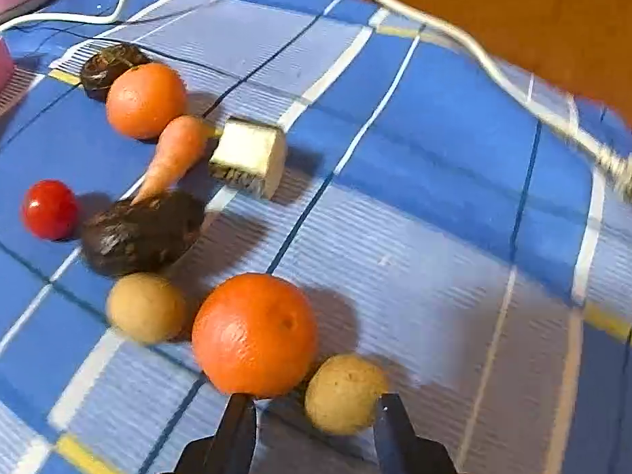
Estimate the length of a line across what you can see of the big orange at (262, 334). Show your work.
Actual span ~ 3.7 cm
Endpoints: (193, 327), (317, 341)
Span in the image = sqrt((317 - 193)**2 + (341 - 327)**2) = 125 px
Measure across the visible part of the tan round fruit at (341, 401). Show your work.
Actual span ~ 2.5 cm
Endpoints: (327, 432), (362, 358)
Span in the image = sqrt((362 - 327)**2 + (432 - 358)**2) = 82 px
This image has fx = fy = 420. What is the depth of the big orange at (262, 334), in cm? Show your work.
Distance = focal length * actual span / span in the image = 420 * 3.7 / 125 = 12.4 cm
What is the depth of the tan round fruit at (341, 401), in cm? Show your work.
Distance = focal length * actual span / span in the image = 420 * 2.5 / 82 = 12.8 cm
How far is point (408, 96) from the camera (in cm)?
23.0
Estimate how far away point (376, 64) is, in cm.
24.4
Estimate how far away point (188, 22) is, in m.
0.252
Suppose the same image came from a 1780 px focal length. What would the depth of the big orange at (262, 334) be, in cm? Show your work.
Distance = focal length * actual span / span in the image = 1780 * 3.7 / 125 = 52.7 cm
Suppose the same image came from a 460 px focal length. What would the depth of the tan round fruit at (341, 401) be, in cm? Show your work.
Distance = focal length * actual span / span in the image = 460 * 2.5 / 82 = 14.0 cm
